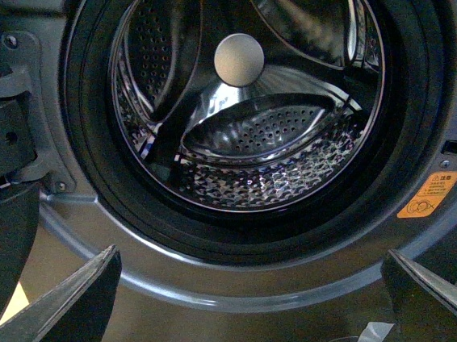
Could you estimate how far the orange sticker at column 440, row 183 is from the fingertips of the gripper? 0.337 m.
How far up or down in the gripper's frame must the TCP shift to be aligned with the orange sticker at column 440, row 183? Down: 0.092 m.
